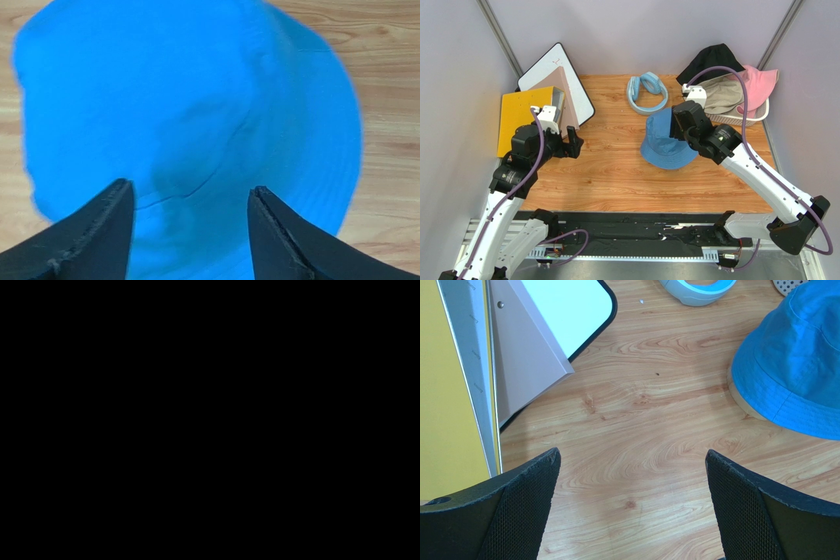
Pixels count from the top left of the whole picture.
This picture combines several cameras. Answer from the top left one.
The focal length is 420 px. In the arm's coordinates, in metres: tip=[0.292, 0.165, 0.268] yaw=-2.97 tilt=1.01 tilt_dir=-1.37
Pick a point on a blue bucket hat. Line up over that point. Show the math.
Blue bucket hat: pixel (190, 135)
Going straight down, the gripper lands at: (192, 193)
Gap right in the image: about -0.001 m
Gap up in the image: about 0.024 m
Image right, in the arm's axes = (cos(yaw), sin(yaw)) = (cos(-2.97), sin(-2.97)) = (-0.985, -0.171)
Image up, in the arm's axes = (-sin(yaw), cos(yaw)) = (0.171, -0.985)
Move = gap right * image right + gap up * image up = -0.001 * (-0.985, -0.171) + 0.024 * (0.171, -0.985) = (0.005, -0.023) m
Target = tip + move = (0.292, 0.165) + (0.005, -0.023) = (0.297, 0.142) m
Length of the move = sqrt(0.005^2 + (-0.023)^2) = 0.024 m
Already lined up (within 0.02 m)? 0.024 >= 0.02, so no
